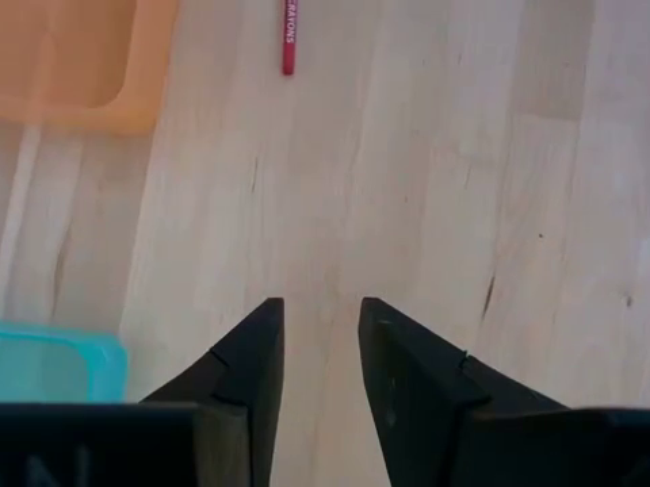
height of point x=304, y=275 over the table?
0.0 cm

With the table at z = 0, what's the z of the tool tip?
18.3 cm

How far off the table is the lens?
29.3 cm

